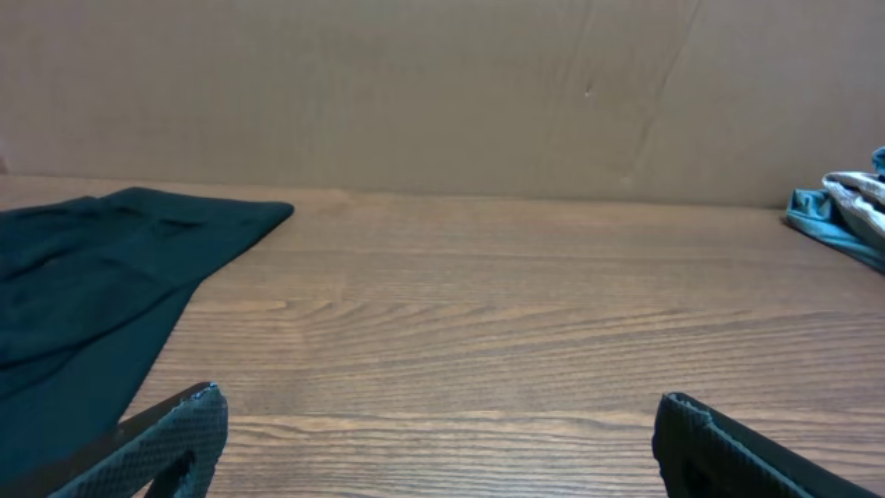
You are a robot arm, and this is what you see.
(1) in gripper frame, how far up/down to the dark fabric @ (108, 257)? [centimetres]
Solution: 10.8 down
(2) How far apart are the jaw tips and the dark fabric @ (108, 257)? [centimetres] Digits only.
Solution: 42.5
